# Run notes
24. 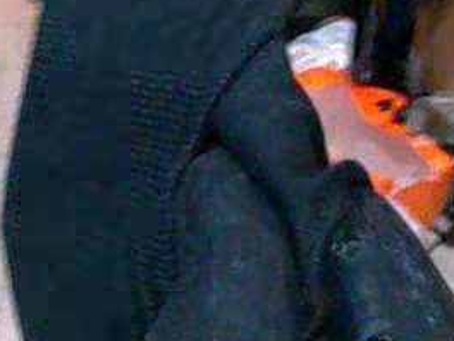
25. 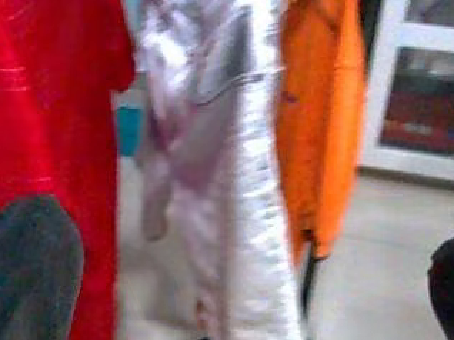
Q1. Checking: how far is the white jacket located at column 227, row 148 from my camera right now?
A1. About 56.0 cm

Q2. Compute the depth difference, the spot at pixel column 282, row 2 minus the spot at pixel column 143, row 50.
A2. About -14.3 cm

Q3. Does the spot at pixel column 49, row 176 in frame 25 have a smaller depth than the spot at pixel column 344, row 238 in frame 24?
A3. No

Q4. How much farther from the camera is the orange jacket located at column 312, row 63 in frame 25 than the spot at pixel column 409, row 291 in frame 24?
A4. 52.8 cm

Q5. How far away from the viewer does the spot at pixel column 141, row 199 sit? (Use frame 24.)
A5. About 9.9 cm

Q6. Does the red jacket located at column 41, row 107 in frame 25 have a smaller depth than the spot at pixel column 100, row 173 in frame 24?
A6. No

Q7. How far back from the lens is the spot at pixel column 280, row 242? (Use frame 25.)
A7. About 59.2 cm

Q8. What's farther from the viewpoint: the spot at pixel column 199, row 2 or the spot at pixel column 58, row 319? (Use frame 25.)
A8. The spot at pixel column 199, row 2

